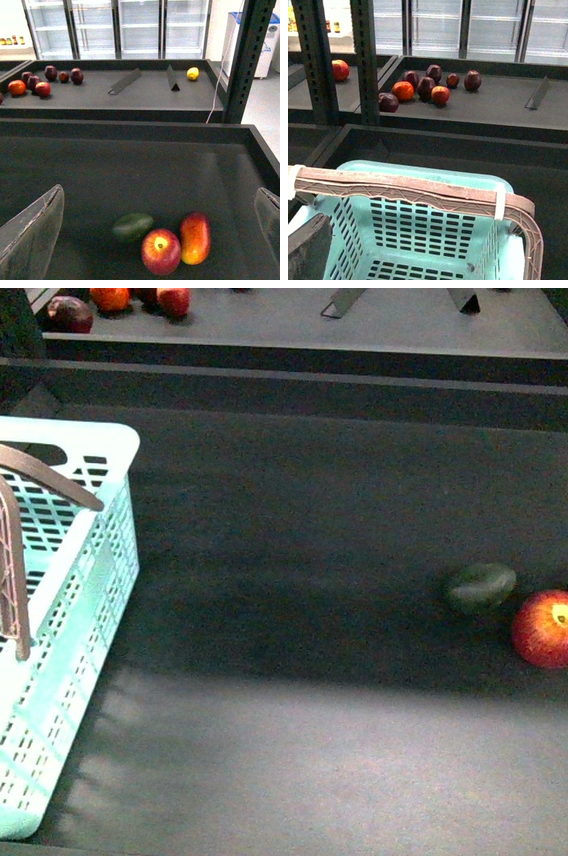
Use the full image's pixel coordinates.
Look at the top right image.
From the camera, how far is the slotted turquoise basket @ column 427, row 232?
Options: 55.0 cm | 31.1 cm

55.0 cm

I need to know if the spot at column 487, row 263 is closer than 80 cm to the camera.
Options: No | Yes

Yes

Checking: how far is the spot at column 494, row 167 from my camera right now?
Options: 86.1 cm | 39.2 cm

86.1 cm

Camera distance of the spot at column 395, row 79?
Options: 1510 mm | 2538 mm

1510 mm

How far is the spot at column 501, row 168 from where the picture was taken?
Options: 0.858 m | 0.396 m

0.858 m

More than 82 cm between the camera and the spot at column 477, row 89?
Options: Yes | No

Yes

